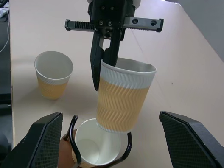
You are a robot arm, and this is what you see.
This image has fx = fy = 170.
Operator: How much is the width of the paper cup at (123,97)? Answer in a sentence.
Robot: A gripper closing on the paper cup at (123,97) needs an opening of about 5.8 cm.
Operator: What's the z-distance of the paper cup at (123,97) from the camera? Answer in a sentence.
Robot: The estimated depth of the paper cup at (123,97) from the camera is 19.7 cm.
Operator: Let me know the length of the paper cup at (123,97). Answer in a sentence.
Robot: The longest visible dimension of the paper cup at (123,97) is 9.9 cm.
